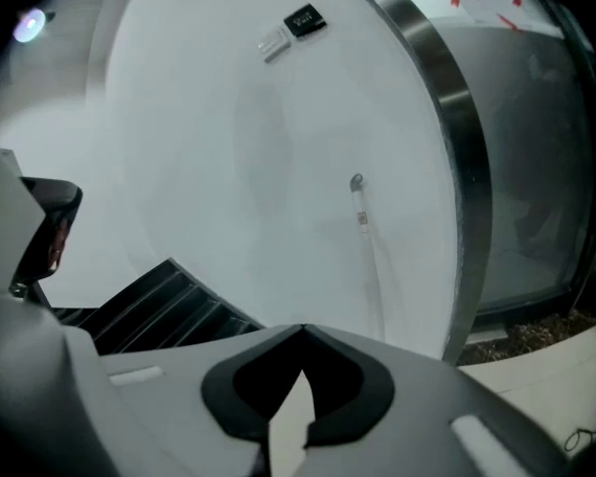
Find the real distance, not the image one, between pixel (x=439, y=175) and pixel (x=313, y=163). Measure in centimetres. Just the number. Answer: 30.1
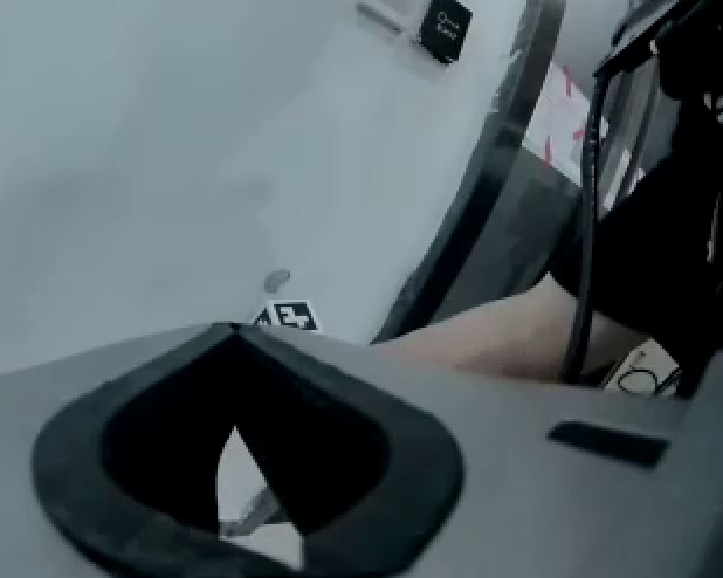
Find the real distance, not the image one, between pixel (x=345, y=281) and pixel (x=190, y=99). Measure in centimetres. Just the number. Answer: 38.4
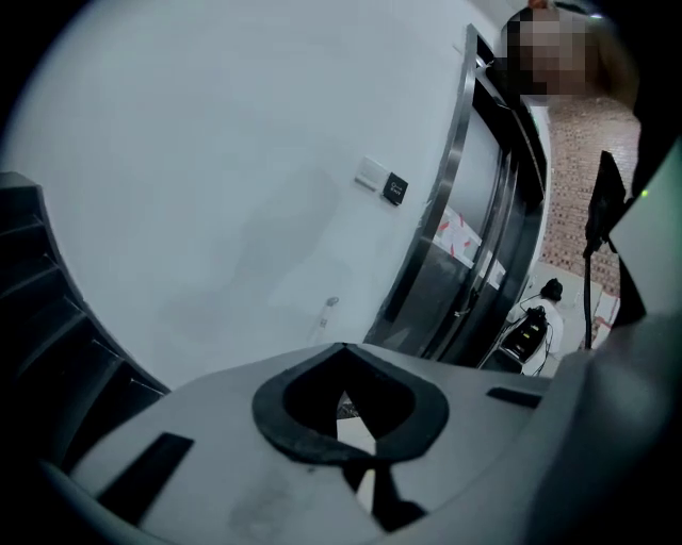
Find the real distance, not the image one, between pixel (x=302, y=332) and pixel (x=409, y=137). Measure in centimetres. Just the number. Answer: 85.2
